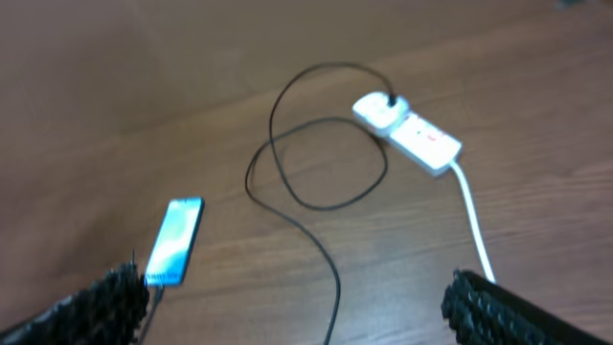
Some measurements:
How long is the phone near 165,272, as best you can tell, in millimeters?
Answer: close to 157 millimeters
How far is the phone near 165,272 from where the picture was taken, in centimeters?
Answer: Its depth is about 50.5 centimeters.
